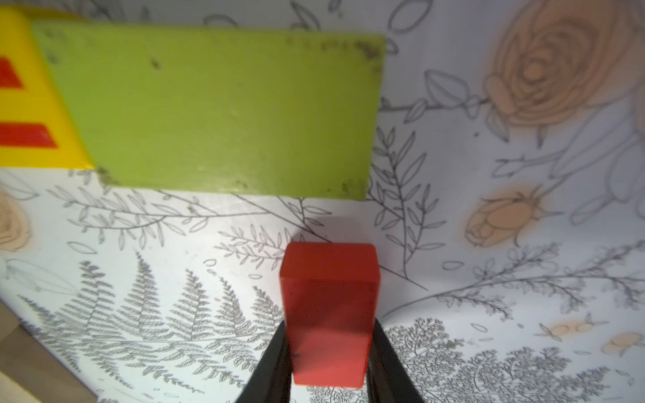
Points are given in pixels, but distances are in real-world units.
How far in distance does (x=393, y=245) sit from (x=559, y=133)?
53 millimetres

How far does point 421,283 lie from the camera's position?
0.291 feet

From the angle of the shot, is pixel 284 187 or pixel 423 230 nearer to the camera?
pixel 284 187

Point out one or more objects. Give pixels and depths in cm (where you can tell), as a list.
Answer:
- green block [223,107]
- red block [330,296]: 6.9 cm

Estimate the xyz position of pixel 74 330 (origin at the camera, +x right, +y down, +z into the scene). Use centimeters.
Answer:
(-12.5, 5.9, 11.2)

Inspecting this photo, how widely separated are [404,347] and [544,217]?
0.255 ft

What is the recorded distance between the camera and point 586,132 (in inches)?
2.36

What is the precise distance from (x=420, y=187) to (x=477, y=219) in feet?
0.076

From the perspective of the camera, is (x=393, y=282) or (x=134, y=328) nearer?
(x=393, y=282)

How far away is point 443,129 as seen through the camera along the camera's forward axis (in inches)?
2.39

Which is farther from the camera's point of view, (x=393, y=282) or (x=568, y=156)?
(x=393, y=282)

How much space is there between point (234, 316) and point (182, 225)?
4.8 cm

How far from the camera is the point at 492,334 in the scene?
0.336ft

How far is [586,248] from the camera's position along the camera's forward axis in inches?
3.06

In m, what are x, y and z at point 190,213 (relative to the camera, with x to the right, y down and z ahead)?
(-0.046, 0.003, 0.077)

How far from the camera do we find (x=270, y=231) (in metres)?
0.079

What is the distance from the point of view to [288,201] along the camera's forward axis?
0.073 m

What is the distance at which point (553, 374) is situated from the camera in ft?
0.381
